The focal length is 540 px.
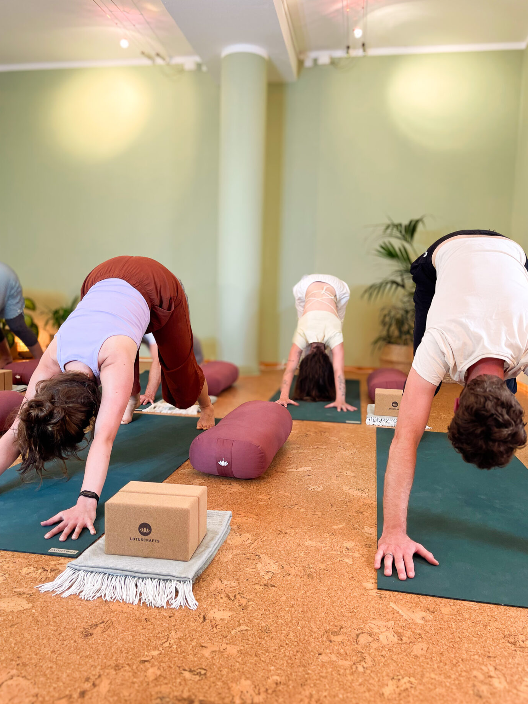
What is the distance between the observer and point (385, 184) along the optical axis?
222 inches

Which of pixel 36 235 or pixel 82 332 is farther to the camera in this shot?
pixel 36 235

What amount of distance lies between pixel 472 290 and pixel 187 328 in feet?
4.38

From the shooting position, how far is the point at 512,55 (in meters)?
5.30

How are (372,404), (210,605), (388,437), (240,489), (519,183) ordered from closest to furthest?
1. (210,605)
2. (240,489)
3. (388,437)
4. (372,404)
5. (519,183)

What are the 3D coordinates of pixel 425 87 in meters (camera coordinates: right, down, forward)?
(1.65, -2.71, 5.49)

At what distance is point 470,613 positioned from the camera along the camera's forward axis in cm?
143

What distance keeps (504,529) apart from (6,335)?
4954mm

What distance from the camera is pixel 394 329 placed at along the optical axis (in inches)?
220

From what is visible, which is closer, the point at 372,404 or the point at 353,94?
the point at 372,404

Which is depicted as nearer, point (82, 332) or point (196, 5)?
point (82, 332)

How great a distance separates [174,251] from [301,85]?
222 centimetres

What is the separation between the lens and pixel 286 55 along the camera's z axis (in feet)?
16.6

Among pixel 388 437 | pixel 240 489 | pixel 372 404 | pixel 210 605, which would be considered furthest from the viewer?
pixel 372 404

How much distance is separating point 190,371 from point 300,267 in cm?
351

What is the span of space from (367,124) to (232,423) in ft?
14.1

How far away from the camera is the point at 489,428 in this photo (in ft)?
4.42

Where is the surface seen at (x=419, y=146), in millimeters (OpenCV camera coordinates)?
(1605, -2121, 5544)

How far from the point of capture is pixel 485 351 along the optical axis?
1.47 m

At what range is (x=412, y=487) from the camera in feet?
7.40

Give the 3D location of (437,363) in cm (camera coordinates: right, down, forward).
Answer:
(50, 3, 155)

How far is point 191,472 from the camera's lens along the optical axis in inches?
97.3

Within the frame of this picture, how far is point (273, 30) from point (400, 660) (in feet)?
15.8
